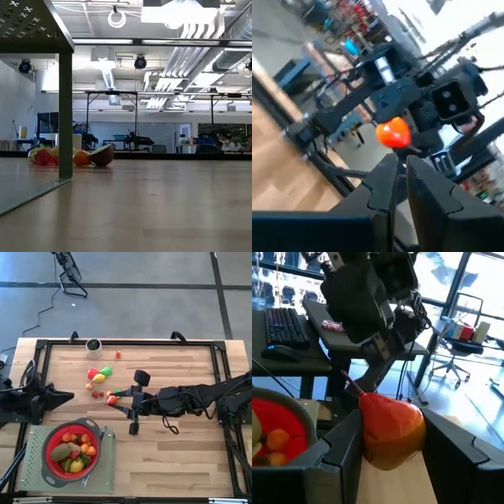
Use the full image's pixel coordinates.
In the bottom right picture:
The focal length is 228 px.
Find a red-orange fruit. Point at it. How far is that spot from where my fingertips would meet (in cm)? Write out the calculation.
Where the fingertips would meet: pixel (394, 417), depth ≈ 10.9 cm
Red-orange fruit: pixel (390, 429), depth ≈ 8.6 cm
Forward = object depth - fingertip depth = 8.6 - 10.9 = -2.3 cm
Right of the fingertips ≈ -0.4 cm
Down from the fingertips ≈ 0.1 cm
Total distance = sqrt(forward^2 + right^2 + down^2) = sqrt((-2.3)^2 + (-0.4)^2 + 0.1^2) = 2.3 cm
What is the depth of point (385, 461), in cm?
8.8
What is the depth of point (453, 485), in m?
0.070
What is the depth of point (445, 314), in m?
3.576
